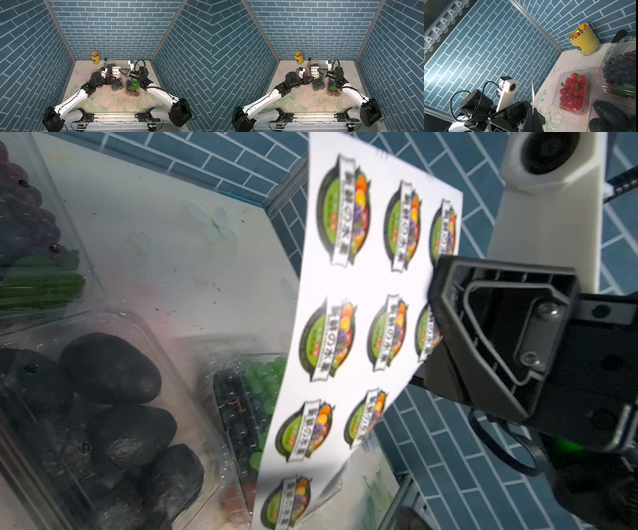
Question: What's the depth of the sheet at <356, 315> in this frame (m)?
Answer: That's 0.088 m.

Question: Say the depth of pixel <5, 224>. Measure in m.
Answer: Around 0.210 m.

Question: Looking at this photo, is pixel <155, 382> or pixel <387, 194> farther from where the picture was taken?
Answer: The farther one is pixel <155, 382>.

Question: From where this photo was taken, how far away is pixel <286, 452> (m)?
Answer: It's 0.093 m away.

Question: Measure how far the sheet at <356, 315> and pixel <5, 224> are from each other. Measure in m.
Answer: Somewhere around 0.293 m.

Question: From the camera's viewpoint, is pixel <6, 199> closer in than pixel <458, 310>? True or false?
Answer: false

